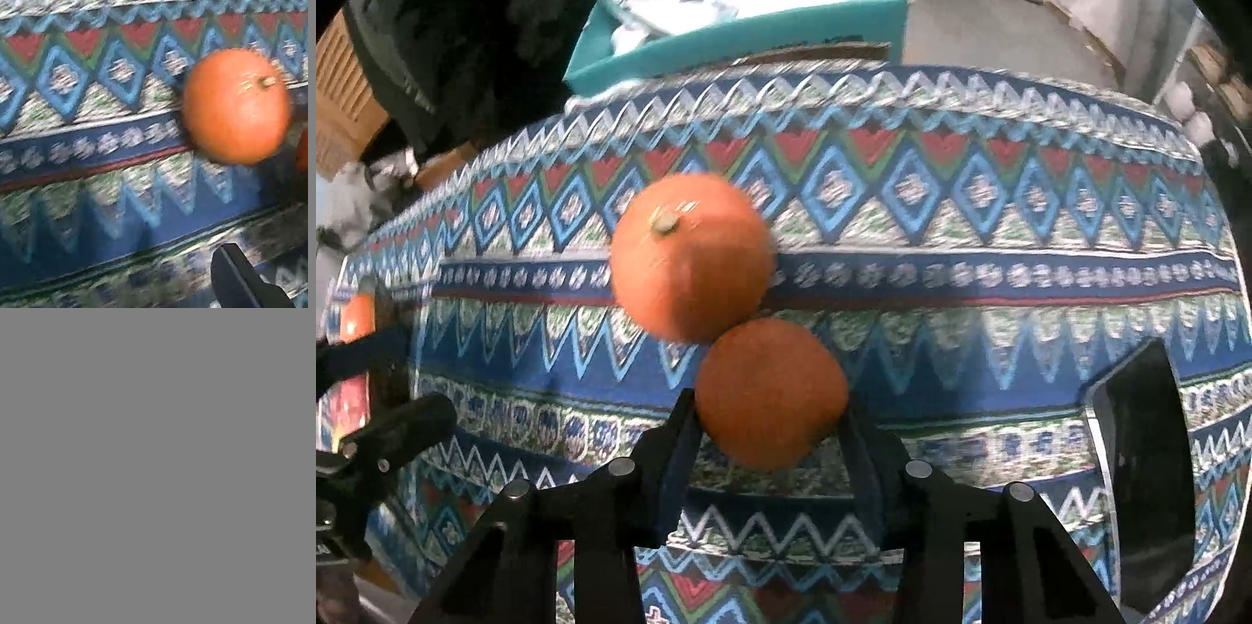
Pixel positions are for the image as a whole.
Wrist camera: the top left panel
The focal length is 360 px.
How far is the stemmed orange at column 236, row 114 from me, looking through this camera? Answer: Around 17.8 cm.
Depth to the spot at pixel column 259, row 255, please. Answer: Around 20.6 cm.
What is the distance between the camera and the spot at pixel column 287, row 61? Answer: Around 26.5 cm.
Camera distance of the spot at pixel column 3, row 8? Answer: Around 18.4 cm.
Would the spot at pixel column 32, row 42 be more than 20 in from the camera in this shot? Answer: No.
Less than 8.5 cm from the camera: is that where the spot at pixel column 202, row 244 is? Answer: No.
